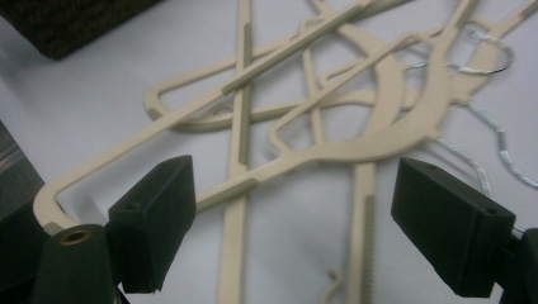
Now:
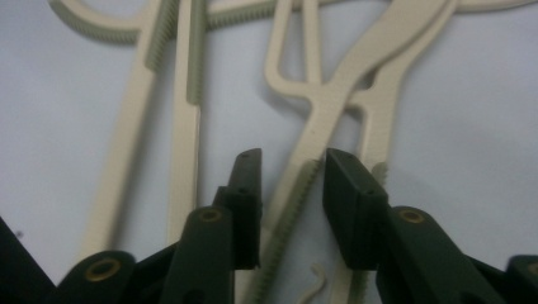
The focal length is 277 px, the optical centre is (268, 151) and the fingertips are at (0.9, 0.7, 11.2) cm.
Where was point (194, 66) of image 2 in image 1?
[243, 143]
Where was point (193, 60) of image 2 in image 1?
[242, 139]
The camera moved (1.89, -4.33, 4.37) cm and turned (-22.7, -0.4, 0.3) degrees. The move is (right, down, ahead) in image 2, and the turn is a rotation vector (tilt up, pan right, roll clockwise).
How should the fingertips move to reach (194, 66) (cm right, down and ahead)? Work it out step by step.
Match in image 1: (243, 143)
Lens distortion: small
Without the rotation = (243, 143) rotated by (22.7, 0.4, -0.3) degrees = (242, 26)
Parallax in x = 242 - 194 = 48 px
Pixels from centre = 242 - 268 = -26 px
Depth = (focal length * move right - pixels from centre * move ahead) / parallax = (277 * 1.89 - (-26) * 4.37) / 48 = (523.53 - (-113.62)) / 48 = 637.15 / 48 = 13.3 cm
Right of the camera = (x - centre x) * depth / focal length = (194 - 268) * 13.3 / 277 = -3.6 cm
Down from the camera = (y - centre y) * depth / focal length = (66 - 151) * 13.3 / 277 = -4.1 cm
From the fingertips = (right, down, depth) - fingertips = (-3.6, -4.1, 13.3) - (0.9, 0.7, 11.2) = (-4.5, -4.8, 2.1) cm
Between the fingers? no
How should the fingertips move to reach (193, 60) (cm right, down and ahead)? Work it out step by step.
Match in image 1: (242, 139)
Lens distortion: small
Without the rotation = (242, 139) rotated by (22.7, 0.4, -0.3) degrees = (241, 21)
Parallax in x = 241 - 193 = 48 px
Pixels from centre = 241 - 268 = -27 px
Depth = (focal length * move right - pixels from centre * move ahead) / parallax = (277 * 1.89 - (-27) * 4.37) / 48 = (523.53 - (-117.99)) / 48 = 641.52 / 48 = 13.4 cm
Right of the camera = (x - centre x) * depth / focal length = (193 - 268) * 13.4 / 277 = -3.6 cm
Down from the camera = (y - centre y) * depth / focal length = (60 - 151) * 13.4 / 277 = -4.4 cm
From the fingertips = (right, down, depth) - fingertips = (-3.6, -4.4, 13.4) - (0.9, 0.7, 11.2) = (-4.5, -5.1, 2.2) cm
Between the fingers? no
